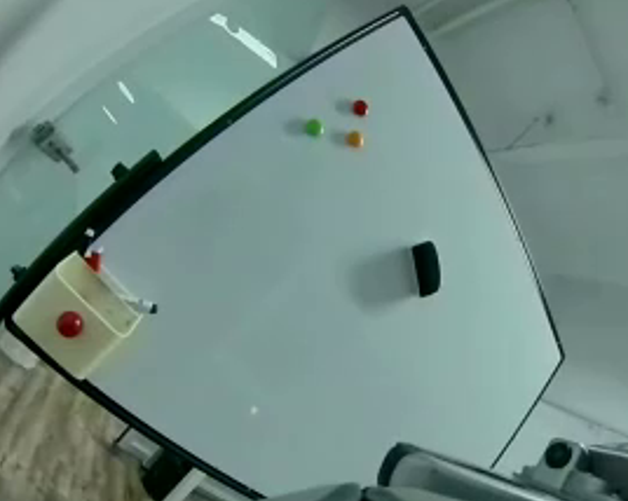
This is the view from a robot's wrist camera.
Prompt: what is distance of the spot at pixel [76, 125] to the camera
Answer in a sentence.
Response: The depth at the spot at pixel [76, 125] is 35.0 inches.

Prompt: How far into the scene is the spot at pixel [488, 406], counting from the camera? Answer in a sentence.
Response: The range from the camera to the spot at pixel [488, 406] is 31.7 inches.

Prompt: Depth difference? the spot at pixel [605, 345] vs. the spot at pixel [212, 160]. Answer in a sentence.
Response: Relative to the camera, the spot at pixel [605, 345] is deeper than the spot at pixel [212, 160] by 59.3 inches.

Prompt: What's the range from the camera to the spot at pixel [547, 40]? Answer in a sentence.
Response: Judging by eye, the spot at pixel [547, 40] is 73.6 inches from the camera.

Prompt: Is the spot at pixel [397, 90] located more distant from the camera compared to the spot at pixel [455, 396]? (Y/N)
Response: N.

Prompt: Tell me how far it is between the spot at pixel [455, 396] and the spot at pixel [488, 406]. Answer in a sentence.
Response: The spot at pixel [488, 406] lies at a distance from the spot at pixel [455, 396] of about 6.1 inches.

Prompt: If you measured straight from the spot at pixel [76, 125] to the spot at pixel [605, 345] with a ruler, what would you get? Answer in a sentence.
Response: Taking depth into account, the spot at pixel [76, 125] and the spot at pixel [605, 345] are 124.4 inches apart.

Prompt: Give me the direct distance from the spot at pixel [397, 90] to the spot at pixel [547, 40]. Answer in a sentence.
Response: The vector from the spot at pixel [397, 90] to the spot at pixel [547, 40] has a length of 83.0 inches.

